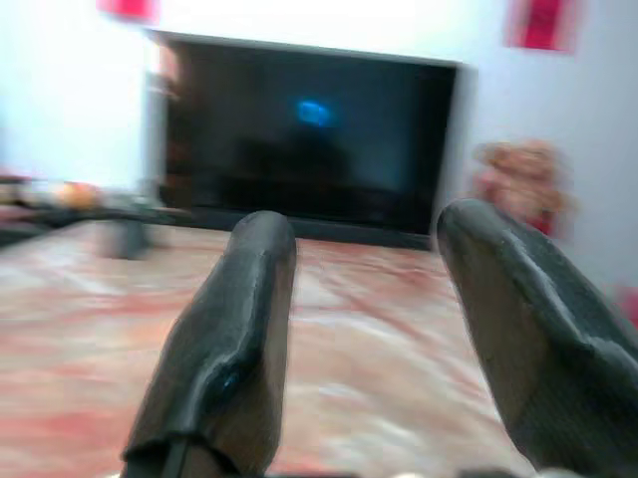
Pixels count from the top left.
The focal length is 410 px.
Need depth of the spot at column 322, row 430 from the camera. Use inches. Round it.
12 in

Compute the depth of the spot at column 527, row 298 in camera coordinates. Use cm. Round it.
6 cm

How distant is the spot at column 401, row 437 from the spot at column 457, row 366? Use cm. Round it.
14 cm

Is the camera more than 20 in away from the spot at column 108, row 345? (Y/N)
N

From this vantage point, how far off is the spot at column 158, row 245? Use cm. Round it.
78 cm

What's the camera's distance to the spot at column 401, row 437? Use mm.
317 mm

